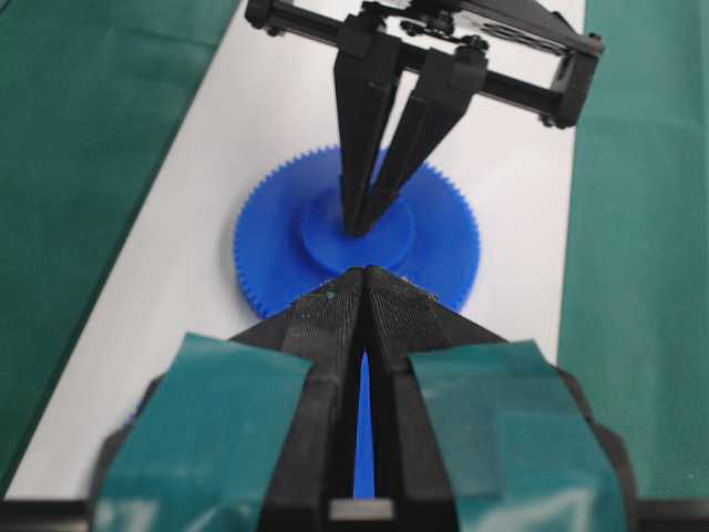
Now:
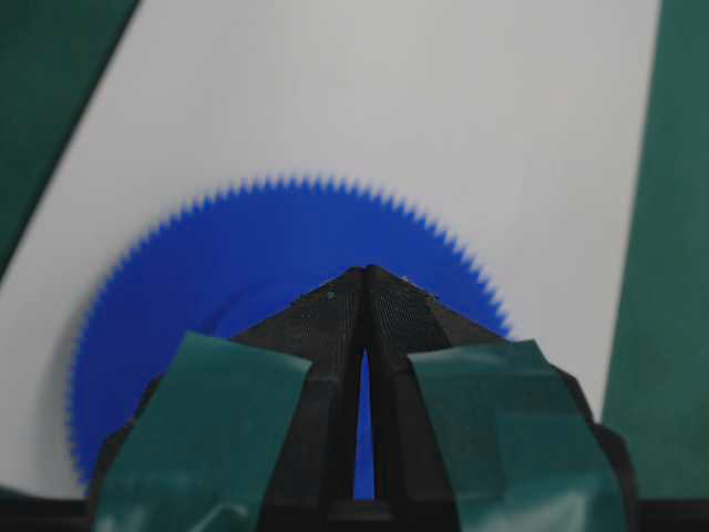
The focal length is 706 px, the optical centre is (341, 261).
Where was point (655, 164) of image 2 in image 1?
[575, 308]
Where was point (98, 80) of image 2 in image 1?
[107, 265]
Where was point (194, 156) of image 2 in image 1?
[189, 324]
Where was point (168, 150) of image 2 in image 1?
[167, 319]
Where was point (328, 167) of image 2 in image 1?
hidden
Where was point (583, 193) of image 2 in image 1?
[515, 336]
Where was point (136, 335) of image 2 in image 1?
hidden
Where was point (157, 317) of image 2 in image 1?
hidden
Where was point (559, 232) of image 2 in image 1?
hidden
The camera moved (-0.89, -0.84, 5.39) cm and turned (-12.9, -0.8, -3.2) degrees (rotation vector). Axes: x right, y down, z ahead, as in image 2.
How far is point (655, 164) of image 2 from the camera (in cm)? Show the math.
Match in image 1: (575, 308)
Lens distortion: small
With the camera's turn undone = (575, 308) rotated by (12.9, 0.8, 3.2) degrees = (589, 162)
Disparity in x = 589 - 655 = -66 px
Pixels from centre = 589 - 341 = 248 px
Depth = (focal length · move right - pixels from centre · move ahead) / disparity = (706 · (-0.89) - 248 · 5.39) / (-66) = (-628.34 - 1336.72) / (-66) = -1965.06 / (-66) = 29.8 cm
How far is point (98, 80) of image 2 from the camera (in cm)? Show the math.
Match in image 1: (107, 265)
Lens distortion: small
With the camera's turn undone = (107, 265) rotated by (12.9, 0.8, 3.2) degrees = (117, 91)
Disparity in x = 117 - 98 = 19 px
Pixels from centre = 117 - 341 = -224 px
Depth = (focal length · move right - pixels from centre · move ahead) / disparity = (706 · (-0.89) - (-224) · 5.39) / 19 = (-628.34 - (-1207.36)) / 19 = 579.02 / 19 = 30.5 cm
